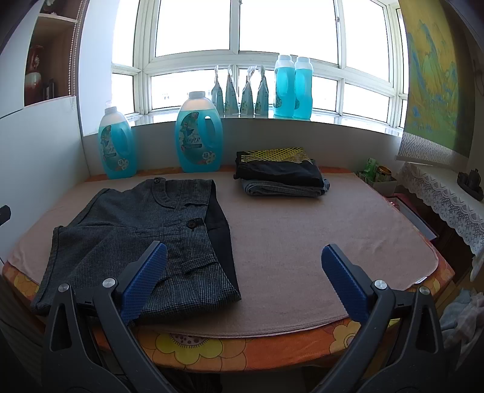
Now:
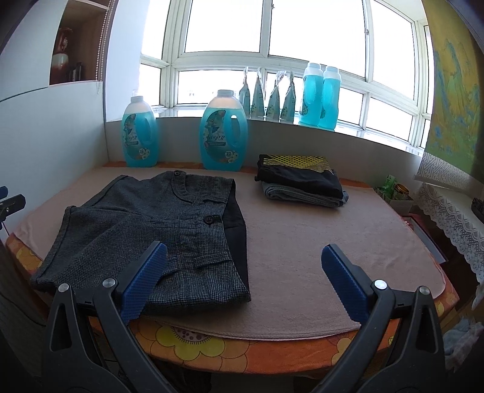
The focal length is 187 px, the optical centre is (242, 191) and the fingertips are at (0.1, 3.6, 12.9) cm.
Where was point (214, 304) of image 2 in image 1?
[205, 307]
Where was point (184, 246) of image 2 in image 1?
[171, 253]
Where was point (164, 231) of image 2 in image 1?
[149, 241]
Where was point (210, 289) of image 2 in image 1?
[200, 293]
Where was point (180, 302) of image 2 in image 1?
[172, 309]
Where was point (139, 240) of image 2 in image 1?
[127, 253]
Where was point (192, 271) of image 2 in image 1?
[181, 276]
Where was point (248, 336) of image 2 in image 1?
[243, 334]
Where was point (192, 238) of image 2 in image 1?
[177, 244]
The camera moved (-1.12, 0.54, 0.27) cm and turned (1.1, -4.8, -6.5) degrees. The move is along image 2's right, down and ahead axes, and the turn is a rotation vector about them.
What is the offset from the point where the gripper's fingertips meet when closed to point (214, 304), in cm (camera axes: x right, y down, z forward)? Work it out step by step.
Match in image 1: (205, 307)
Lens distortion: too large to triangulate
Depth ≈ 18.3 cm
Right of the camera ≈ -3.3 cm
Down from the camera ≈ 13.0 cm
Offset = (right, down, depth) - fingertips = (-3.3, 13.0, 18.3) - (0.1, 3.6, 12.9) = (-3.4, 9.4, 5.4) cm
Would closing now pinch that exact spot? no
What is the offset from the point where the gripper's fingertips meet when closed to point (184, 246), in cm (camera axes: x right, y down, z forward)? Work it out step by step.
Match in image 1: (171, 253)
Lens distortion: small
With the camera's turn undone = (171, 253) rotated by (-1.1, 4.8, 6.5) degrees = (181, 248)
Disparity in x = 181 - 184 = -3 px, too small to triangulate
Depth ≈ 27.6 cm
Right of the camera ≈ -9.2 cm
Down from the camera ≈ 8.7 cm
Offset = (right, down, depth) - fingertips = (-9.2, 8.7, 27.6) - (0.1, 3.6, 12.9) = (-9.3, 5.1, 14.7) cm
Would closing now pinch that exact spot? no
